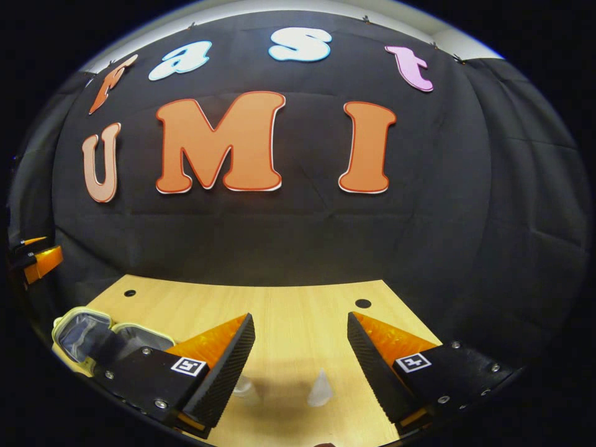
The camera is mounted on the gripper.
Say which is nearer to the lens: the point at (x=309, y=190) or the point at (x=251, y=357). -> The point at (x=251, y=357)
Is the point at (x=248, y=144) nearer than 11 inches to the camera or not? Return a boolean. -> False
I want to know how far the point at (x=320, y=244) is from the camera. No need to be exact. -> 23 inches
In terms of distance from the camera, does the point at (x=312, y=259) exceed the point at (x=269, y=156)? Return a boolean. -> True
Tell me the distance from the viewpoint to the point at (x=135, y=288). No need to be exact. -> 21 inches
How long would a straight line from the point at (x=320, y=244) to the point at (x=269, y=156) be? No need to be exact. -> 13 inches
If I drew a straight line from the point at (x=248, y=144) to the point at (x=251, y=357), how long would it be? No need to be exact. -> 23 inches
